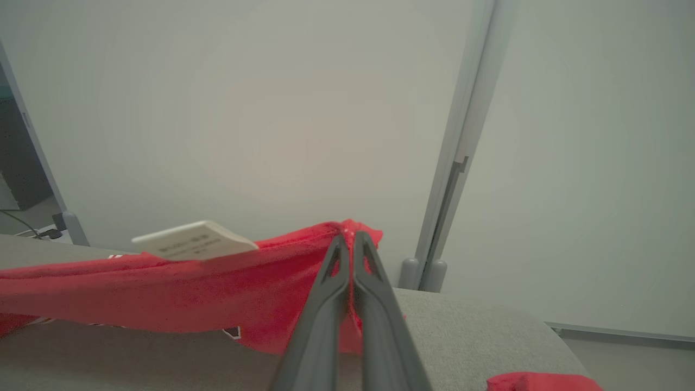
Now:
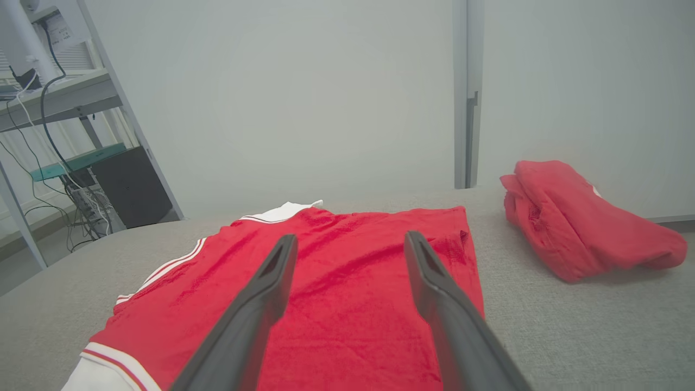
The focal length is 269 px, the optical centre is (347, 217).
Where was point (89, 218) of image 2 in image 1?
out of view
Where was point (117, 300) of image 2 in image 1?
out of view
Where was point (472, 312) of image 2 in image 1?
on the gripper
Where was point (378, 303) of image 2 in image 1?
out of view
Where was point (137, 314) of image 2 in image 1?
out of view
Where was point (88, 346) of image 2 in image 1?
out of view
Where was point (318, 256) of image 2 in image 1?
out of view
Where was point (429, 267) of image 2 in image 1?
on the gripper
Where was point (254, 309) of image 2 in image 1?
on the gripper
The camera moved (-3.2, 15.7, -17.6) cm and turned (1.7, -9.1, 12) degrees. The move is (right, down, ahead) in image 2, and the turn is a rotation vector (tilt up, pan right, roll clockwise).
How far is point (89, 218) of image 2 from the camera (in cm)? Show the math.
In image 1: out of view, so can't triangulate
Depth by eye ≈ 137.8 cm
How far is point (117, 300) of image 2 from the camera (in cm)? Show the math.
In image 1: out of view, so can't triangulate
Depth by eye ≈ 35.0 cm
